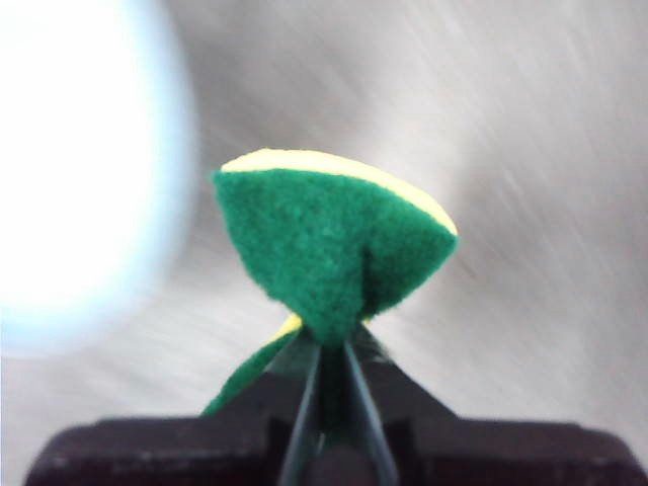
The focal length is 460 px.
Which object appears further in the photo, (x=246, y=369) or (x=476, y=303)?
(x=476, y=303)

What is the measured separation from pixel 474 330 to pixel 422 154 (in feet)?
0.375

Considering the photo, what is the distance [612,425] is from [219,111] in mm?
308

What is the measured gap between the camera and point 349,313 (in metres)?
0.114

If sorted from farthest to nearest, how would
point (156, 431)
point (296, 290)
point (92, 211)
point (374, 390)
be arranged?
1. point (92, 211)
2. point (296, 290)
3. point (374, 390)
4. point (156, 431)

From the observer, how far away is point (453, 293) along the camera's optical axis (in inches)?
10.58

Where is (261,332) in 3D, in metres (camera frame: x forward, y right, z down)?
(0.291, -0.045, 0.058)

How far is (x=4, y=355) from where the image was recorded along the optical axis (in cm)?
32.9

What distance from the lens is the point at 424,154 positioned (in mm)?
294

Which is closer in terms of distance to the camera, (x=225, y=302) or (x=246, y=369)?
(x=246, y=369)

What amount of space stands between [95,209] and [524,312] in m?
0.292

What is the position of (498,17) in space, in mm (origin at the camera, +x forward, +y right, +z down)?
(299, 109, -146)

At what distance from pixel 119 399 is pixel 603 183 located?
0.330 metres

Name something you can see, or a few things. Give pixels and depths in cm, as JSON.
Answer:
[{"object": "cloth", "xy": [329, 238], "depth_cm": 11.3}, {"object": "plate", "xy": [82, 172], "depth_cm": 33.4}]

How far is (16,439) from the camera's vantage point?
0.314 metres

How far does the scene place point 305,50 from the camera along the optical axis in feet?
1.064

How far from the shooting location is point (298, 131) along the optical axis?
0.315 m

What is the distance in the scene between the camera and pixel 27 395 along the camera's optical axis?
1.046 ft
